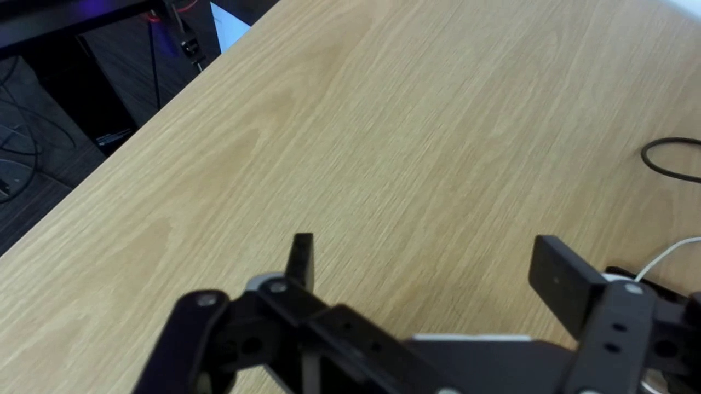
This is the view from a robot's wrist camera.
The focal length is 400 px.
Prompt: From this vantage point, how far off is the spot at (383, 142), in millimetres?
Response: around 432 mm

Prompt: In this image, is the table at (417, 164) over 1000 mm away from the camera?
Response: nope

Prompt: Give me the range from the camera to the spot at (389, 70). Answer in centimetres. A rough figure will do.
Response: around 47 cm

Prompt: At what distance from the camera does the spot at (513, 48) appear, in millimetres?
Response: around 509 mm

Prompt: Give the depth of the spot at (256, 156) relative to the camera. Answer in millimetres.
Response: around 404 mm

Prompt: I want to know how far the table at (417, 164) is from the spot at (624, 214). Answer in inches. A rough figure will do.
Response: around 9 in

